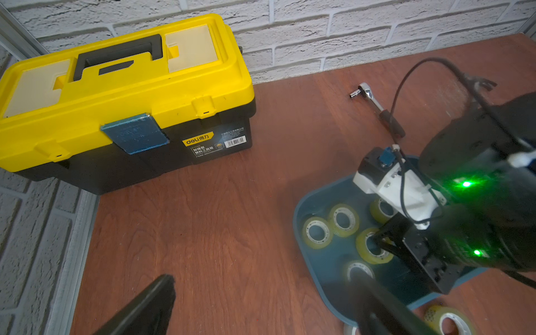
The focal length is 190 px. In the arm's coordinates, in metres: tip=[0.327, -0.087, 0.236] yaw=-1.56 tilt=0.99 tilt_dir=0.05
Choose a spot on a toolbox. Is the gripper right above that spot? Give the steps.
Toolbox: at (115, 86)
Spot straight below the gripper: (274, 283)
Gap right in the image ≈ -0.199 m
Gap up in the image ≈ 0.211 m
Image right, in the arm's axes = (cos(yaw), sin(yaw)) = (cos(-1.56), sin(-1.56)) = (0.011, -1.000)
Image up, in the arm's axes = (-sin(yaw), cos(yaw)) = (1.000, 0.011)
Move = gap right × image right + gap up × image up = -0.199 × (0.011, -1.000) + 0.211 × (1.000, 0.011) = (0.209, 0.201) m
New position = tip + move = (0.327, -0.087) + (0.209, 0.201) = (0.536, 0.114) m
Distance to move = √(0.209² + 0.201²) = 0.290 m
Lined up (within 0.02 m)? 0.290 ≥ 0.02, so no
